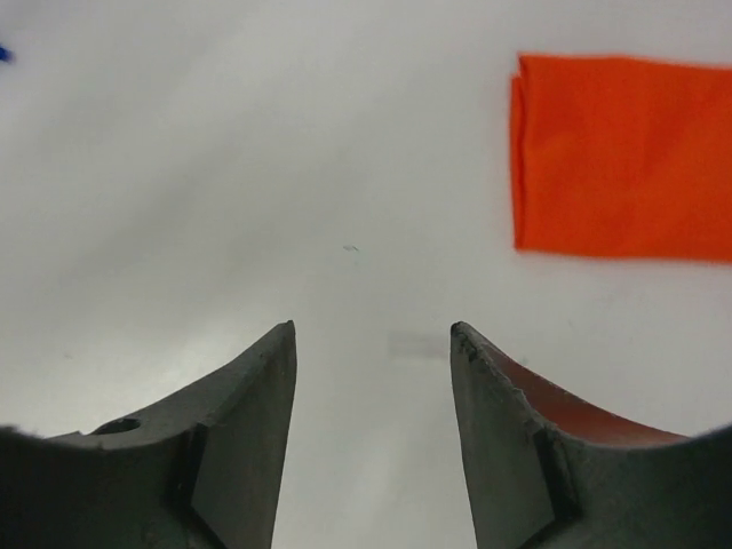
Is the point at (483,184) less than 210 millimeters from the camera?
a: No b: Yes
a: No
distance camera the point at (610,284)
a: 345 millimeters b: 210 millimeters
a: 345 millimeters
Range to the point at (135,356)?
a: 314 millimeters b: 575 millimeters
a: 314 millimeters
